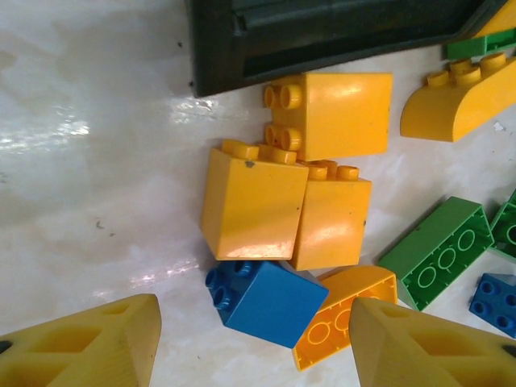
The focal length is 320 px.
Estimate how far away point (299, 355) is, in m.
0.158
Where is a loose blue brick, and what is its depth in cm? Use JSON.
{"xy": [270, 302], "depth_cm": 13.1}
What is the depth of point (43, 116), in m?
0.114
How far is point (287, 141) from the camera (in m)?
0.122
